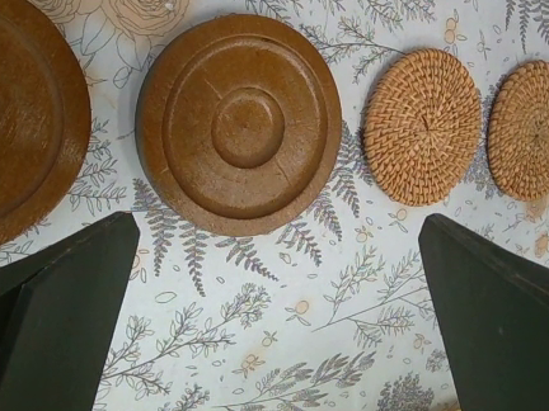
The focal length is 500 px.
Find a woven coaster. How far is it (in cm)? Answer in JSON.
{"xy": [422, 123], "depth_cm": 30.9}
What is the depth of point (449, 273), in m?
0.13
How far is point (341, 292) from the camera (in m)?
0.30
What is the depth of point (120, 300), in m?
0.14
